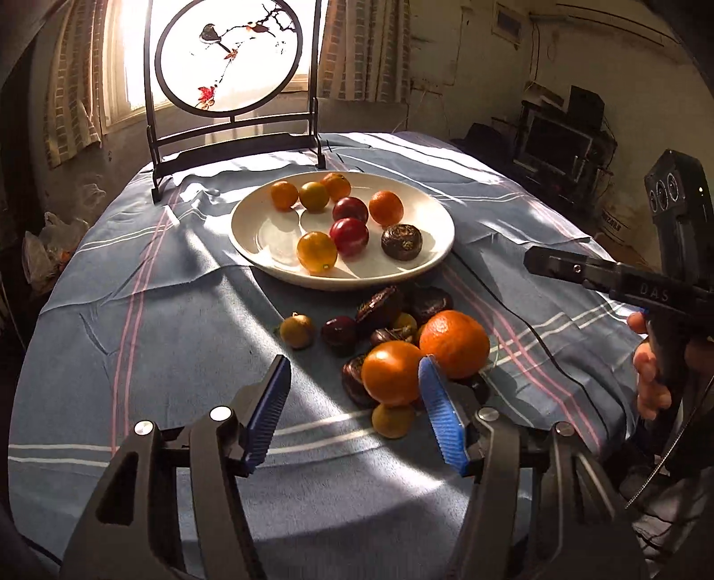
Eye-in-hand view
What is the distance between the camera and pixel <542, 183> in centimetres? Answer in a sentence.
I'd estimate 91.3 centimeters.
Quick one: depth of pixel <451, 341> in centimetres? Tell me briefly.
14.8 centimeters or so.
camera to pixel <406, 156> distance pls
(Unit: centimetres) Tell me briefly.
62.3 centimeters or so.
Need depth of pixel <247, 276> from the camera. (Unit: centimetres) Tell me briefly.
Close to 24.3 centimeters.
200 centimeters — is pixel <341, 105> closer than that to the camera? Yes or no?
yes
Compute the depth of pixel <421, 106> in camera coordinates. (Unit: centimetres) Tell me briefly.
About 117.4 centimeters.
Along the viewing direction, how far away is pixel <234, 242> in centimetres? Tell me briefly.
Somewhere near 24.1 centimeters.
